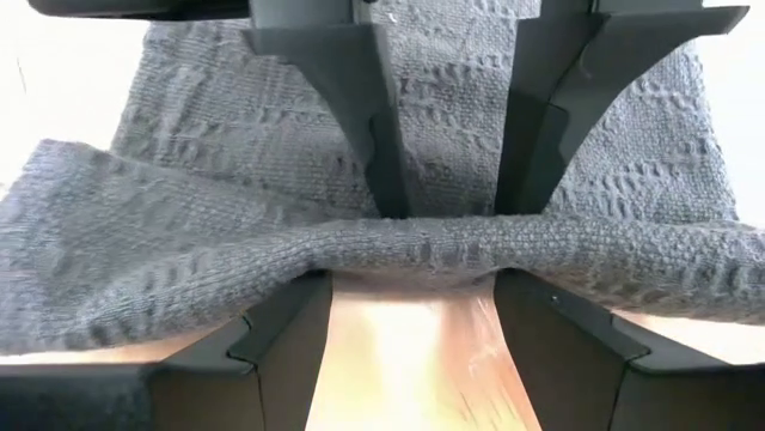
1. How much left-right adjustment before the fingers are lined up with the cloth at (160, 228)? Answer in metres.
0.081 left
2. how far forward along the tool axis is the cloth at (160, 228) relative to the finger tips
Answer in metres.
0.018
